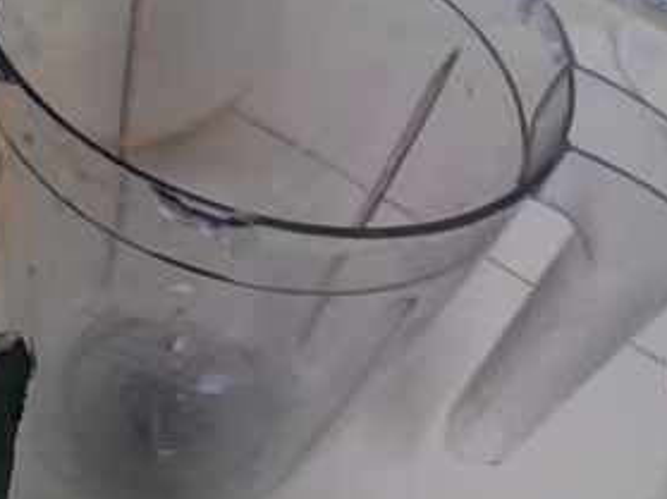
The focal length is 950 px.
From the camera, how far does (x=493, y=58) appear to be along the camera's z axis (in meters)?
0.220

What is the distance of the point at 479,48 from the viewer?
0.223 meters

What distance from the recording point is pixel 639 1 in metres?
0.588

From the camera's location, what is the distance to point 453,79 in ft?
0.752
